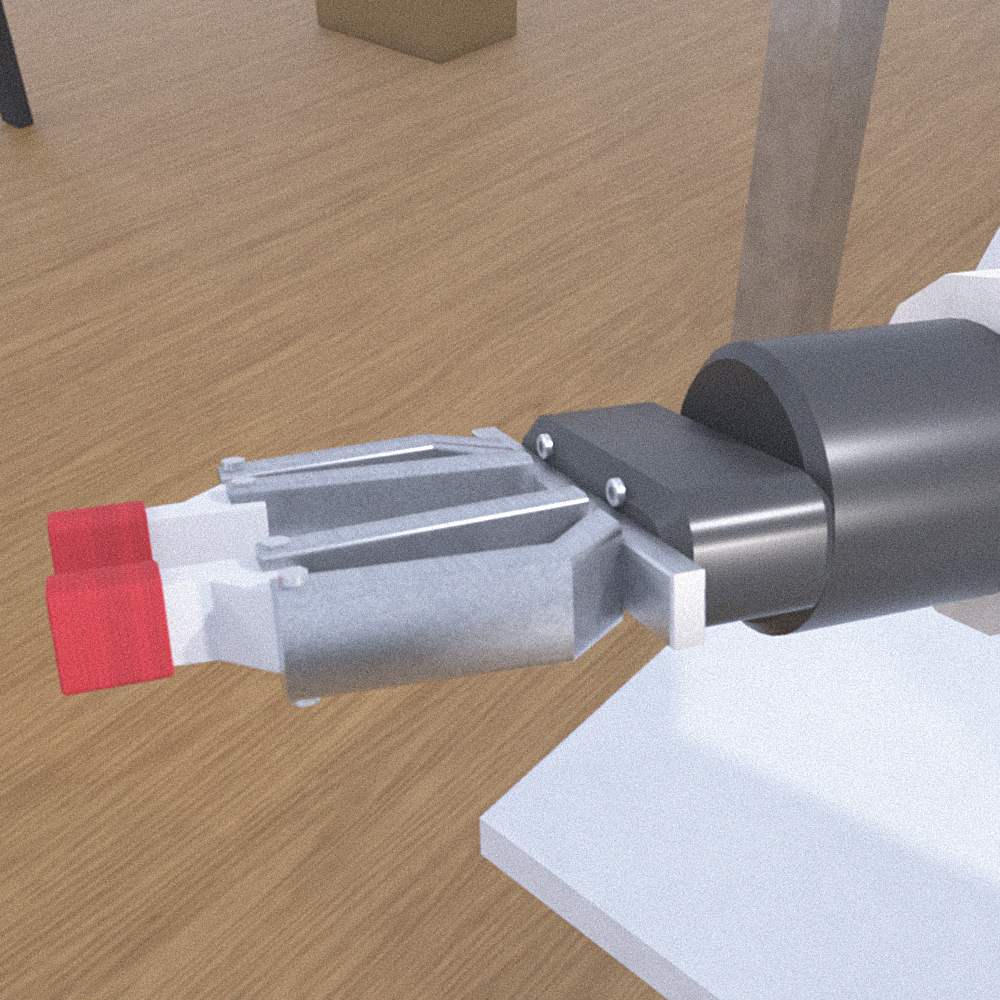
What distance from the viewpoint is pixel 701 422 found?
0.25 meters

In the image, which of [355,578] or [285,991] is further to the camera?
[285,991]

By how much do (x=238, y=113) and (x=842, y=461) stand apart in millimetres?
2783

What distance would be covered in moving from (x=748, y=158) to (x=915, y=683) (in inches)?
85.06

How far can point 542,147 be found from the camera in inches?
102.47

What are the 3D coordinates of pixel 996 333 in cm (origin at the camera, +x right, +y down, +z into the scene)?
(9.8, -3.3, 23.9)

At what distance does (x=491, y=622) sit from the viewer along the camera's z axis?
183 millimetres

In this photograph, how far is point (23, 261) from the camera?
2.24m

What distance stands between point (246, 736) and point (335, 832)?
17.1 cm

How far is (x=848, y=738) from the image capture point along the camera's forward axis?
1.773 ft

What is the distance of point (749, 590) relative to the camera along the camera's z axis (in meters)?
0.20

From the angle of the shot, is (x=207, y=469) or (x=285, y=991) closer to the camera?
(x=285, y=991)

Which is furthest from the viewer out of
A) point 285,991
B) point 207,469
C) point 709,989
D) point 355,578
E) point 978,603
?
point 207,469

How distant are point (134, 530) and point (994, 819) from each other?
1.370 feet

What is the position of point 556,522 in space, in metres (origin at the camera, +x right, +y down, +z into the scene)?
(0.010, 0.004, 0.208)

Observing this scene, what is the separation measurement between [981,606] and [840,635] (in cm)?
33.9

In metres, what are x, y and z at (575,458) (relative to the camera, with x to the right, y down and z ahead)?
(0.014, -0.008, 0.232)

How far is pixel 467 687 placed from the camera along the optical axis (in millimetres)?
1414

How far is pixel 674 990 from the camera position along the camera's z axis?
0.47 m

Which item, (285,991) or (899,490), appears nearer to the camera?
(899,490)

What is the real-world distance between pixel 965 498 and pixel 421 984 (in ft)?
3.37

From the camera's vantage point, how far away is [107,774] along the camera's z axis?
1.32 meters

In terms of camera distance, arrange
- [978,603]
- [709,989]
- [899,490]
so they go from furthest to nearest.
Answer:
[709,989] > [978,603] > [899,490]
